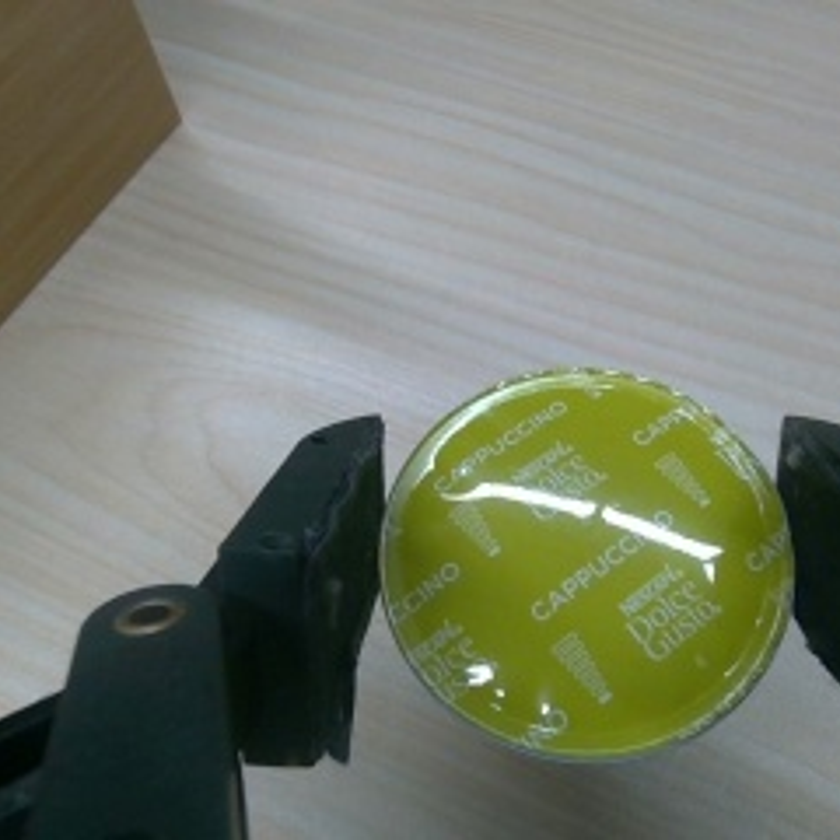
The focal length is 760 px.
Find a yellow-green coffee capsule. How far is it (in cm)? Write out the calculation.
Location: (589, 551)
Edge pixels: (383, 565), (792, 565)
Size in the image = 792 - 383 = 409 px
Real size ≈ 4.8 cm
Distance = focal length × real size / size in the image = 760 × 4.8 / 409 = 8.9 cm
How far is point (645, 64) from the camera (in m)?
0.242
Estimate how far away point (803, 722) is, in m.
0.149
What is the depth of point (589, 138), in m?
0.225
